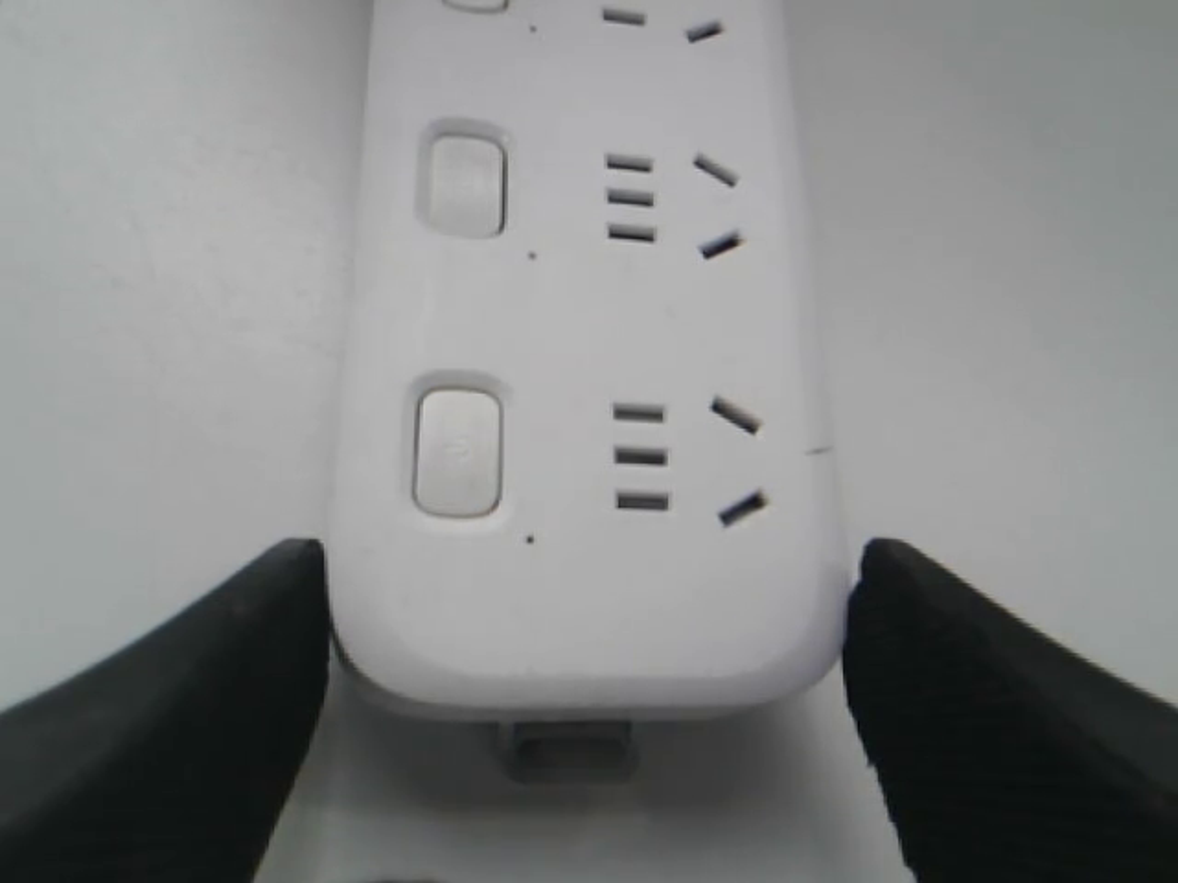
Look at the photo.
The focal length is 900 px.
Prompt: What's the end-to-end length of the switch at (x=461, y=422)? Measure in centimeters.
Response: 1.5 cm.

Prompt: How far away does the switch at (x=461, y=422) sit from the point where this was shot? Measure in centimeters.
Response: 10.8 cm.

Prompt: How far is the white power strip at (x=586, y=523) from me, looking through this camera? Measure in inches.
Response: 4.2 in.

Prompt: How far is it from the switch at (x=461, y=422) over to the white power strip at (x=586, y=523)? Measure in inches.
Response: 0.8 in.

